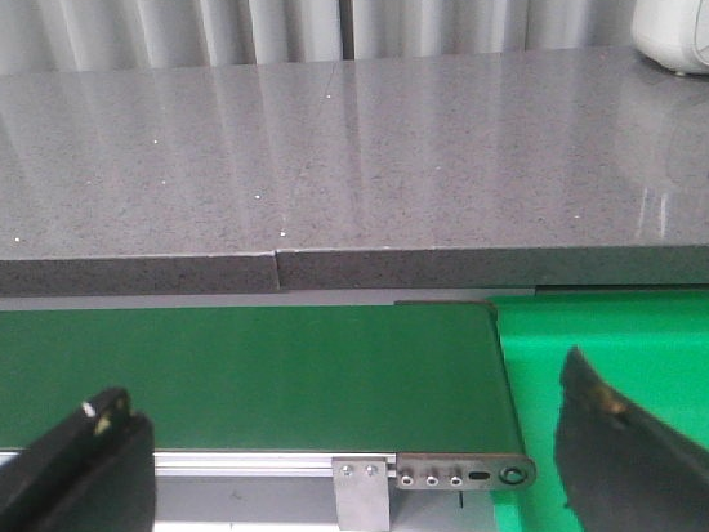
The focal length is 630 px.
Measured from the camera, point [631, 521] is 92 millimetres away.
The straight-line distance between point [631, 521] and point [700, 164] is 639 millimetres.
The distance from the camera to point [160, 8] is 1039 millimetres.
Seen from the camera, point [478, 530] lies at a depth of 417 millimetres.
